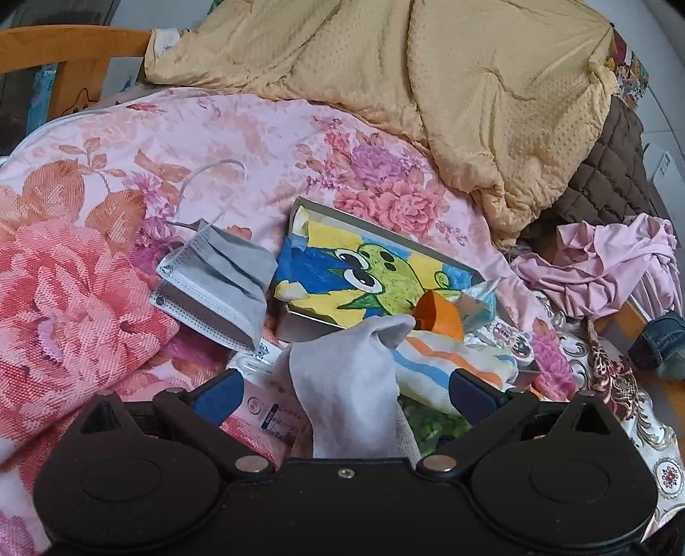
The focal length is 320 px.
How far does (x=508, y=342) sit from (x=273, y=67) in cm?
73.5

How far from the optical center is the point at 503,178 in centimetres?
71.8

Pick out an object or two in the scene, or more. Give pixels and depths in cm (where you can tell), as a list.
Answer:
- cartoon drawing [364,274]: 42.1 cm
- pale grey cloth [347,385]: 14.5 cm
- yellow blanket [471,107]: 77.1 cm
- pink tissue pack [270,411]: 18.8 cm
- green packet [433,428]: 21.1 cm
- striped towel [445,364]

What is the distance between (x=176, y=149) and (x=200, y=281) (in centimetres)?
18.1

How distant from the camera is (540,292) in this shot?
59.7 cm

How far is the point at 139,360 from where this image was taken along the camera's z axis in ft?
0.503

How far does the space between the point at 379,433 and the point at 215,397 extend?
7.5cm

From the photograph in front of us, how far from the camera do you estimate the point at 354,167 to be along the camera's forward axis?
0.589 m

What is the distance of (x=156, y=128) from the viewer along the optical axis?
0.813 ft

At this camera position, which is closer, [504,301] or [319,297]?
[319,297]

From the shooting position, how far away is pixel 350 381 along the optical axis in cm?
14.6

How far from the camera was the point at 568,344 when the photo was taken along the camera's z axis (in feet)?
1.575

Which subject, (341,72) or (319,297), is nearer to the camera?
(319,297)

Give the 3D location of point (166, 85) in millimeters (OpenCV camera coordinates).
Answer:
(-337, -393, 432)

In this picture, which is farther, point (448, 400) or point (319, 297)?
point (319, 297)

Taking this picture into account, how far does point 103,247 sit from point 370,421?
0.622 feet

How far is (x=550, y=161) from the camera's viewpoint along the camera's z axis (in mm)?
667

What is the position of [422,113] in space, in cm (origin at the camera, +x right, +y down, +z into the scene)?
(18.9, -45.2, 68.8)
